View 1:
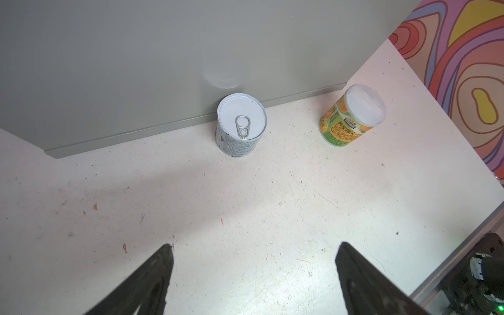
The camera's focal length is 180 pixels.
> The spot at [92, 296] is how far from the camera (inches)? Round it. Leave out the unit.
8
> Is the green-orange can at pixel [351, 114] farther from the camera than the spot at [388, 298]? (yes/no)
yes
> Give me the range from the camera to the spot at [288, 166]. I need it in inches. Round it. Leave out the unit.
12
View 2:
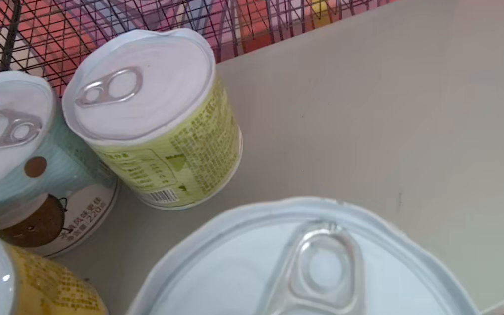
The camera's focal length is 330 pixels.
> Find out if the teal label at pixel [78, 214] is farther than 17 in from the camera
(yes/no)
no
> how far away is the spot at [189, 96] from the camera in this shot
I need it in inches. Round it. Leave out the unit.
6
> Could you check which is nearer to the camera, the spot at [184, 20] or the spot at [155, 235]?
spot at [155, 235]
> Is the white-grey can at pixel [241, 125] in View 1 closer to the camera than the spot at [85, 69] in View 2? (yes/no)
no
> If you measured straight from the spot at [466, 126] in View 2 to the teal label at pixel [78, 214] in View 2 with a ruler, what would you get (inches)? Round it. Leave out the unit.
9
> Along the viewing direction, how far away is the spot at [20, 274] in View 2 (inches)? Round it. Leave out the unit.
5
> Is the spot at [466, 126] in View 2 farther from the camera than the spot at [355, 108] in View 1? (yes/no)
no
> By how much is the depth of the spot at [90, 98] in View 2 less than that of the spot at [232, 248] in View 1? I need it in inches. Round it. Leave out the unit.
3
